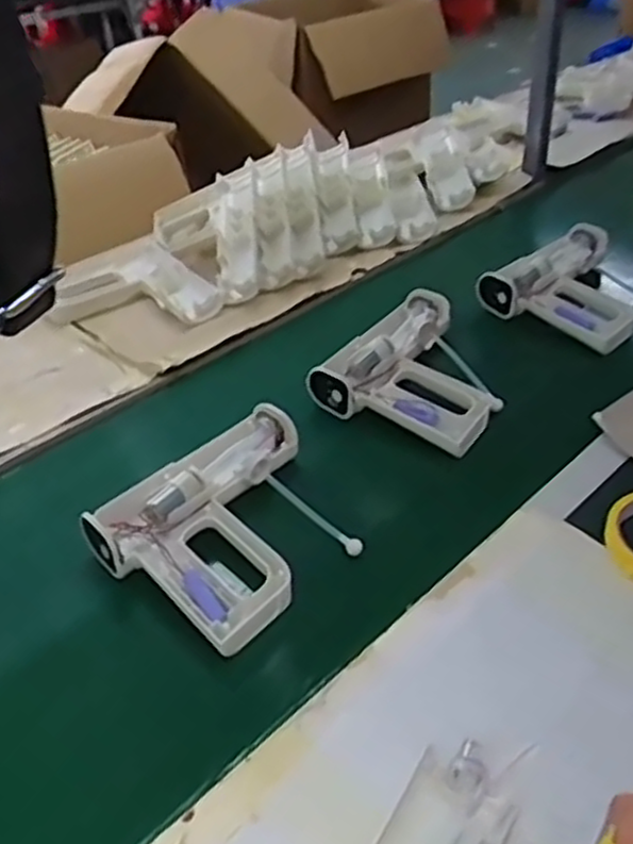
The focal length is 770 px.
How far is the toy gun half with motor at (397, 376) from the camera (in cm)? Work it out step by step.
Edges: (313, 401), (447, 298)
Real size ≈ 18.2 cm
Size in the image = √((447 - 313)² + (401 - 298)²) = 169 px
Depth = focal length · real size / size in the image = 770 · 18.2 / 169 = 82.9 cm
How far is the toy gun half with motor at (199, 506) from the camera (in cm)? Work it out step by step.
Edges: (94, 556), (297, 429)
Real size ≈ 20.7 cm
Size in the image = √((297 - 94)² + (556 - 429)²) = 239 px
Depth = focal length · real size / size in the image = 770 · 20.7 / 239 = 66.7 cm
